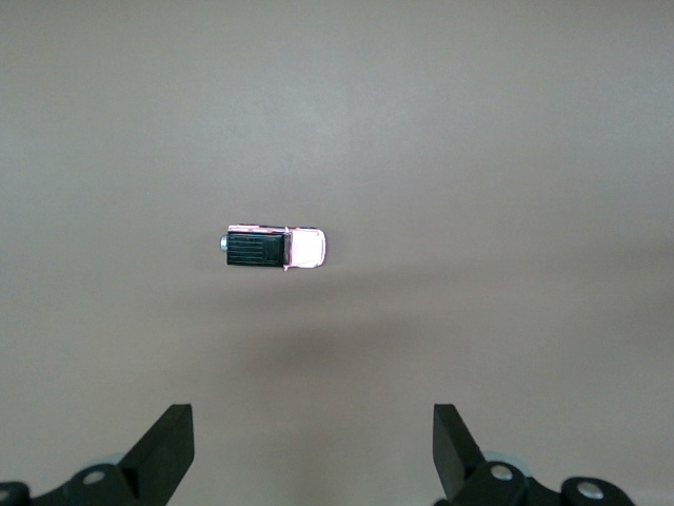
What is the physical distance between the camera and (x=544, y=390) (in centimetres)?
59.6

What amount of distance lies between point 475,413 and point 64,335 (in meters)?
0.593

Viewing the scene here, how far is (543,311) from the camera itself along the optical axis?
578 millimetres

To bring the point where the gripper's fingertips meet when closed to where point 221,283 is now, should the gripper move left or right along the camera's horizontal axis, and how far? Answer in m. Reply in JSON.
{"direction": "left", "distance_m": 0.151}

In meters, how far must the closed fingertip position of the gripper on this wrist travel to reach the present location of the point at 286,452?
0.494

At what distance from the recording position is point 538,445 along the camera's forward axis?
1.997ft

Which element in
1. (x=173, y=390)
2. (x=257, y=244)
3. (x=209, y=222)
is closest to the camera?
(x=257, y=244)

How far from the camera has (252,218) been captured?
54.4 centimetres

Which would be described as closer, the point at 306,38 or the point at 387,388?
the point at 306,38

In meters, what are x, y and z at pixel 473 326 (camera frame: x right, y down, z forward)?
(0.189, 0.097, 0.578)

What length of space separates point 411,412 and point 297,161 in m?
0.391

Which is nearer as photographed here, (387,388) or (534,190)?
(534,190)

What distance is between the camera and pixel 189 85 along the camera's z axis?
0.513m

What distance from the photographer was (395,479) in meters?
0.612

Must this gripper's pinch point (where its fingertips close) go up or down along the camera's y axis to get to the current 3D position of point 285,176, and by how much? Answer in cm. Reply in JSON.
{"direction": "up", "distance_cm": 16.8}

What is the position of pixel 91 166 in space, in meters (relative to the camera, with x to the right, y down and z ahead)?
(-0.323, -0.118, 0.524)

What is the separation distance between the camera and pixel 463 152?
538 millimetres

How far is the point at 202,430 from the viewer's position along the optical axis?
588mm

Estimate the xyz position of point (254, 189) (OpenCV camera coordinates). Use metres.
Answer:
(-0.113, -0.090, 0.537)

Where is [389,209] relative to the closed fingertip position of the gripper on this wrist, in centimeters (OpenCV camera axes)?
(7.6, -12.7, 38.3)

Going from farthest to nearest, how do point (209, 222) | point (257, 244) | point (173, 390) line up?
point (173, 390), point (209, 222), point (257, 244)

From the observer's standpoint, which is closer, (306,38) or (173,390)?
(306,38)

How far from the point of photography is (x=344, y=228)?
550 millimetres

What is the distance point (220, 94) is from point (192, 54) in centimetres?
5.8

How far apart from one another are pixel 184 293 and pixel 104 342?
0.437 feet

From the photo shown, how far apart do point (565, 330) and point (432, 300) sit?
0.657 ft

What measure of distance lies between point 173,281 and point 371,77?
1.232 feet
